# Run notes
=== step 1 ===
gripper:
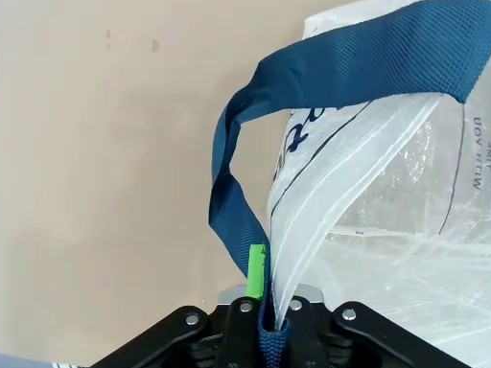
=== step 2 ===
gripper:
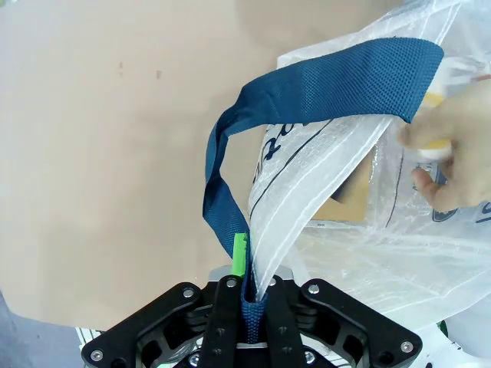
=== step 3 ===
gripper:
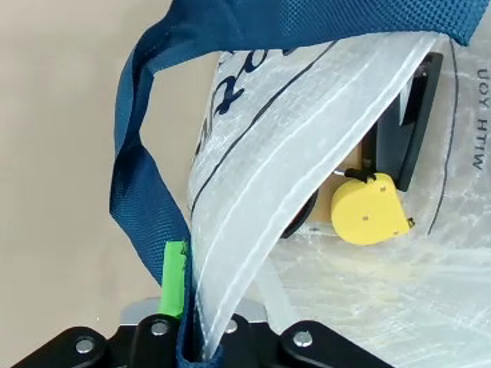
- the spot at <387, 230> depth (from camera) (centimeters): 38.5
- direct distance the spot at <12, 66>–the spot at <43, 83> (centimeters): 2.9
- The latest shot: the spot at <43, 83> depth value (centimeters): 34.2
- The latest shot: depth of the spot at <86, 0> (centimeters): 33.7
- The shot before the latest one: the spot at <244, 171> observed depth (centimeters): 37.9
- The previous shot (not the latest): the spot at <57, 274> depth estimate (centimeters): 37.5
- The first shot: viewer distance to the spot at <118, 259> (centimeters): 38.8
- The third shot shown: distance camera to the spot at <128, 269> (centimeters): 38.7
